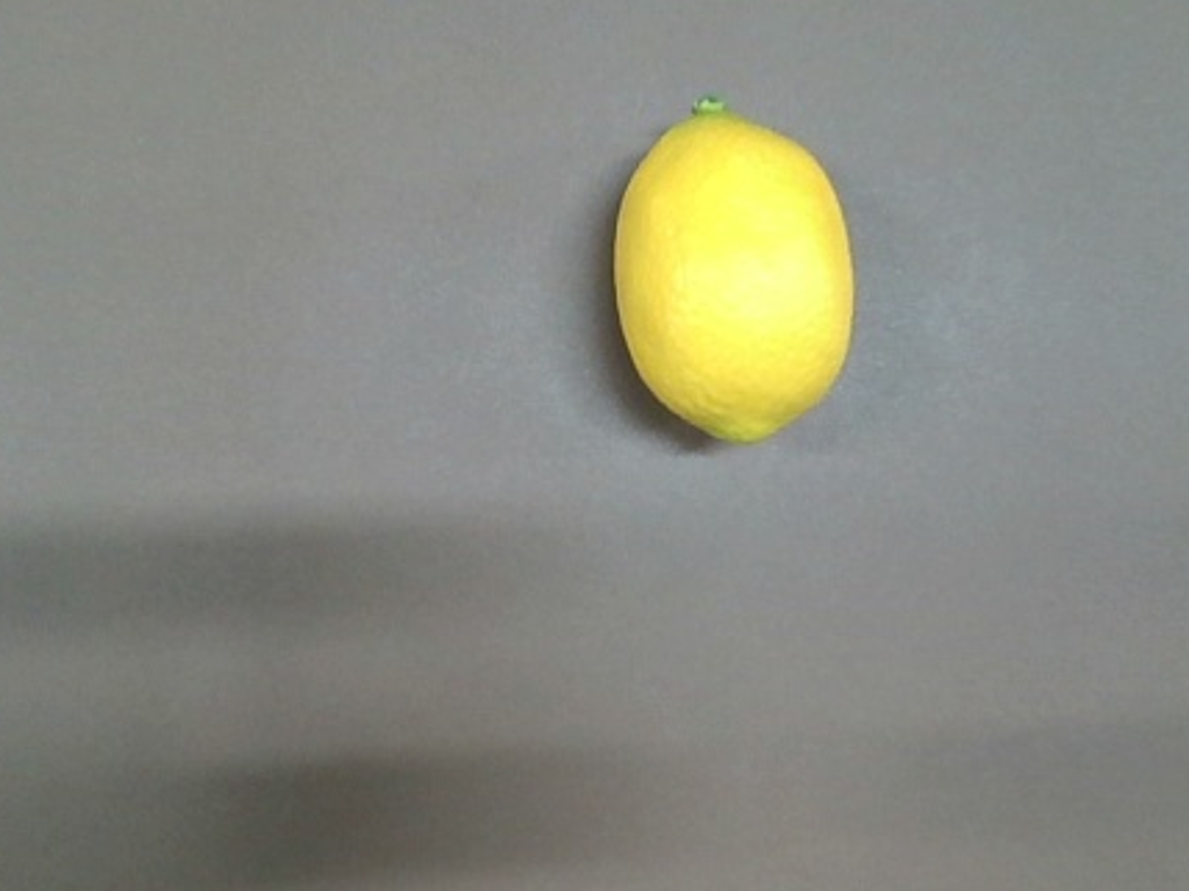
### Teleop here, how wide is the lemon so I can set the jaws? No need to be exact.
6 centimeters

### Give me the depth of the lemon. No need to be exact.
24 centimeters

